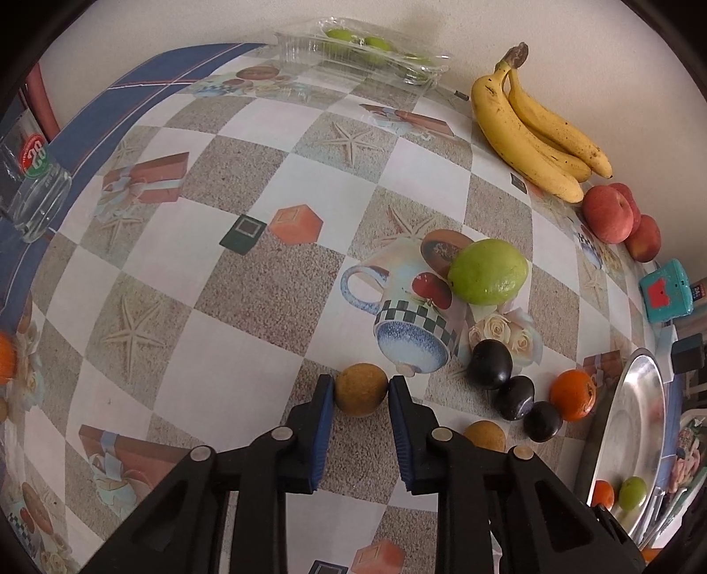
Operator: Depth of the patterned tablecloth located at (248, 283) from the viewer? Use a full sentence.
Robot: From the lens, the patterned tablecloth located at (248, 283) is about 5.4 inches away.
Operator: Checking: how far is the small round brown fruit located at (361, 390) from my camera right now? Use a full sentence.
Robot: The small round brown fruit located at (361, 390) is at a depth of 4.4 inches.
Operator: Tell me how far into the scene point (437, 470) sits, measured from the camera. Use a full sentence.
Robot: The distance from the camera to point (437, 470) is 2.6 inches.
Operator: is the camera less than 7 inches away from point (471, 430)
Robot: Yep.
